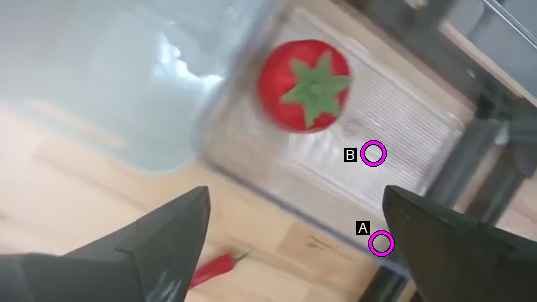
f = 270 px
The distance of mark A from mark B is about 9.2 cm.
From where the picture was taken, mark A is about 27.3 cm away.
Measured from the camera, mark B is 25.9 cm away.
